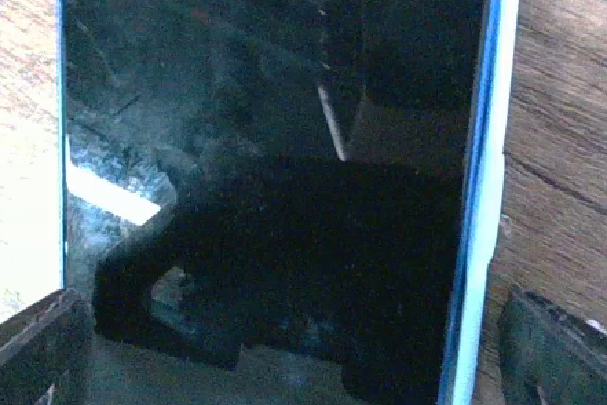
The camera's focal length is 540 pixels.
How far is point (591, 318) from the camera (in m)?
0.093
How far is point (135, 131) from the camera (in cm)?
9.5
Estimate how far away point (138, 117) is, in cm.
9.4
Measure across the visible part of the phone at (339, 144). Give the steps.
Physical span ~ 7.7 cm
Edge pixels: (62, 144), (503, 144)
Span in pixels = 503 - 62 = 441 px
